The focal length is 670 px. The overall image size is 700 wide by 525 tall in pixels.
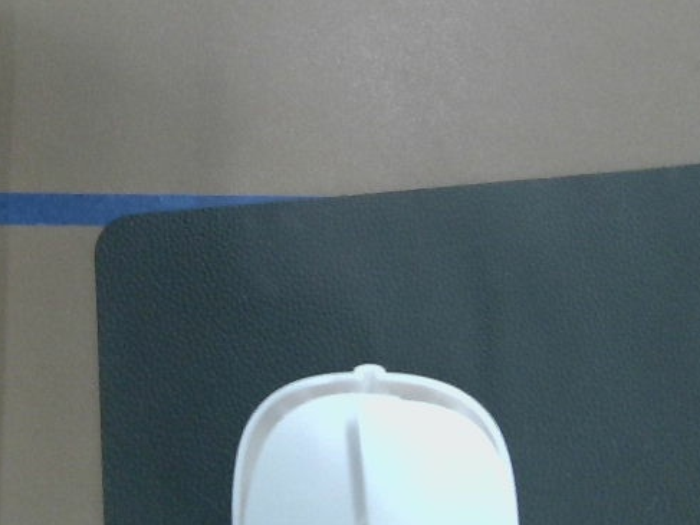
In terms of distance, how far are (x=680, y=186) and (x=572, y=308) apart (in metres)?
0.054

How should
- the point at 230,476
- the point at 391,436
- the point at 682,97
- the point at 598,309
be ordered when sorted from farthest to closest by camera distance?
1. the point at 682,97
2. the point at 598,309
3. the point at 230,476
4. the point at 391,436

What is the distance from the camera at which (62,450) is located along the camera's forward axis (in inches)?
7.00

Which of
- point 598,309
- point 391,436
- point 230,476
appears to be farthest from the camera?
point 598,309

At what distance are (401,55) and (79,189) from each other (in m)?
0.109

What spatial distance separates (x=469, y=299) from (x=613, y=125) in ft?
0.248

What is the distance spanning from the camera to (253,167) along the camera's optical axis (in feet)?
0.663

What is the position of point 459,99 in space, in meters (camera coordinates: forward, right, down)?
(0.214, 0.035, -0.052)

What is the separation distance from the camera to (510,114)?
0.214 m

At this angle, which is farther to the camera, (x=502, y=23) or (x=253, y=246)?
(x=502, y=23)

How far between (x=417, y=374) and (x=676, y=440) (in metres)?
0.075

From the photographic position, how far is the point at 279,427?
14.6 centimetres

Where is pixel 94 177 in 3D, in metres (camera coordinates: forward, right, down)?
(0.196, -0.077, -0.025)

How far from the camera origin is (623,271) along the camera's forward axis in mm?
203

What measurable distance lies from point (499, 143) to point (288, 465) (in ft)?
0.401

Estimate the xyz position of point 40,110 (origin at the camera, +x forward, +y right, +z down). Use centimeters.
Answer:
(20.0, -9.5, -4.7)

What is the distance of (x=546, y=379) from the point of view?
0.193 meters

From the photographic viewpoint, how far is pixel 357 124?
208 mm

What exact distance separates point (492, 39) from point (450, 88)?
2.3 cm

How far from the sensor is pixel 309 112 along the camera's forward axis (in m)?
0.208

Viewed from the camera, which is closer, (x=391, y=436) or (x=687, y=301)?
(x=391, y=436)

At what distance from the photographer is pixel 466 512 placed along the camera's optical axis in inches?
5.35

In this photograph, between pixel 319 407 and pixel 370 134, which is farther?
pixel 370 134
